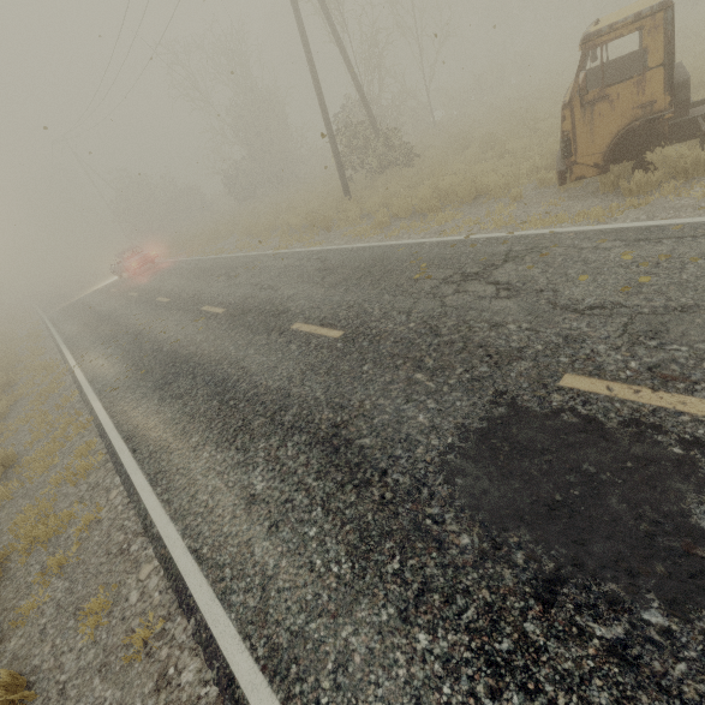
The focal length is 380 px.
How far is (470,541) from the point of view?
9.58 feet

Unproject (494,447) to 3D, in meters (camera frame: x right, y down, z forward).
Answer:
(1.29, 0.87, 3.49)

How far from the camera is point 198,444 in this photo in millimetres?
5564

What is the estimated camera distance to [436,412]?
4.12 metres

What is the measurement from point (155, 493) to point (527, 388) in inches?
191

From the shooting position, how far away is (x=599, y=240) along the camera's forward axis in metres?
5.72

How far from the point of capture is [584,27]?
25632 millimetres

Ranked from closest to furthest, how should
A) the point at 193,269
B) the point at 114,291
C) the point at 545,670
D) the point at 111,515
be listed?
the point at 545,670 → the point at 111,515 → the point at 193,269 → the point at 114,291

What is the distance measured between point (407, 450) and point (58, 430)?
894 cm

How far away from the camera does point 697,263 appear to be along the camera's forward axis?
4474 mm

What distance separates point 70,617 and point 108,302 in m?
18.4

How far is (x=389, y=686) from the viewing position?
95.5 inches

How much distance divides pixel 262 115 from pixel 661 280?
3145cm

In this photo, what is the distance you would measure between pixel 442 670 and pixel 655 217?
266 inches

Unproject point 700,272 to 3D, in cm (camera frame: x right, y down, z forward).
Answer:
(386, -89, 433)

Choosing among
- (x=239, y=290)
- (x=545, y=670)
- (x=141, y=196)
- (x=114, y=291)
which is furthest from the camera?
(x=141, y=196)

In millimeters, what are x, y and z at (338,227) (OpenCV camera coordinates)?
(-517, -4411, 13724)

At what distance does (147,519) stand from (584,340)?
5.62 meters

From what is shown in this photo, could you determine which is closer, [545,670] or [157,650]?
[545,670]

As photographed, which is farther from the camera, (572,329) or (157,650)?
(572,329)

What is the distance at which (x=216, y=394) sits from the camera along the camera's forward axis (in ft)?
21.5

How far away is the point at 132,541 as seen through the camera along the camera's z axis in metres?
4.74

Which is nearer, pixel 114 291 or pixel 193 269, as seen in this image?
pixel 193 269
